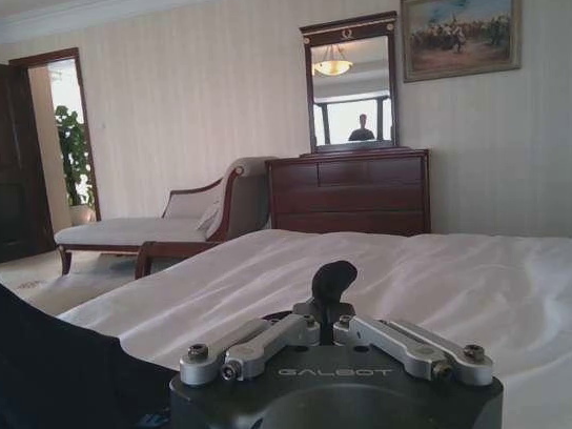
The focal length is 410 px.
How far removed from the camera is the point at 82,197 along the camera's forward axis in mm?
5382

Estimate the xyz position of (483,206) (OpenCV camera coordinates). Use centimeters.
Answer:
(147.9, -5.9, 302.6)

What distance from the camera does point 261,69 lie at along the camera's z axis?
346.8 centimetres

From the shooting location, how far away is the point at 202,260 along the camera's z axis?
112.9 cm

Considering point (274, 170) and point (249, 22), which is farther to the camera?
point (249, 22)

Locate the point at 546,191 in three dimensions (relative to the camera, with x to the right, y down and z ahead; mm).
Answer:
(1862, -162, 2859)

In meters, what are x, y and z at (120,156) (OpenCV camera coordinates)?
(-1.635, -0.577, 4.119)

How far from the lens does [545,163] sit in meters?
2.833

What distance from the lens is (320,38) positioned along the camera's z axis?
3.182 m

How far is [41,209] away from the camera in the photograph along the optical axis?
4.536 m

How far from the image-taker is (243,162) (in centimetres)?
287.8

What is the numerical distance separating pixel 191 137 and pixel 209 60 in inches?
27.33

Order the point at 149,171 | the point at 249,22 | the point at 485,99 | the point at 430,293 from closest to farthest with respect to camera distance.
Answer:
the point at 430,293 → the point at 485,99 → the point at 249,22 → the point at 149,171

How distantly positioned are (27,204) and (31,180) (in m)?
0.261

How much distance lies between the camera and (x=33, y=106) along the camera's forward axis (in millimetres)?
4500

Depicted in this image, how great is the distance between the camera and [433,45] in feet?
9.721

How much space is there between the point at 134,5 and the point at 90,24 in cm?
53.4

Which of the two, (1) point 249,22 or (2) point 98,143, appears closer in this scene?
(1) point 249,22

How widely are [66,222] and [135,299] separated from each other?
4.740m

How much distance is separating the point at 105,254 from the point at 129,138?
1195mm

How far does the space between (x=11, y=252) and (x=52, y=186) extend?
0.861 meters

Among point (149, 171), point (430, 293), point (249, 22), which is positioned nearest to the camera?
point (430, 293)
